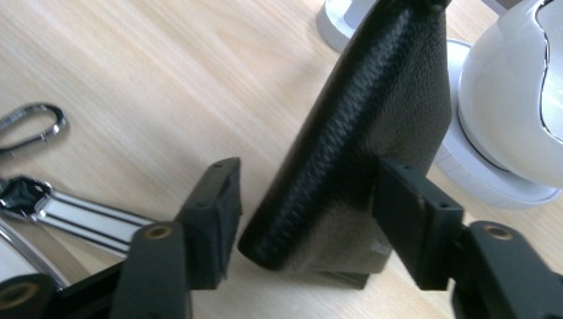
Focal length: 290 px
Q: For this image, determine the depth of the striped strap @ (x=85, y=222). Use inches. Return JSON.
A: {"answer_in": 4.6}
Q: Please report the distance between the lens and the wooden table @ (x=133, y=73). Use inches. Return JSON.
A: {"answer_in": 6.5}
Q: Give me the depth of the black pebbled leather pouch @ (x=359, y=133). Use inches. Return JSON.
A: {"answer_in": 3.2}
Q: Tell me the distance from the viewpoint to point (x=251, y=51). Use inches. Return JSON.
A: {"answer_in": 8.0}
Q: Work out how far the metal carabiner clip @ (x=33, y=125) is from point (x=307, y=16). Use inches. Return JSON.
A: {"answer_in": 8.0}
Q: does the metal carabiner clip @ (x=33, y=125) exceed 4 in in distance from the camera
Return JSON.
A: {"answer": true}
Q: please estimate depth for point (x=274, y=173)
Use inches. Return JSON.
A: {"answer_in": 6.7}
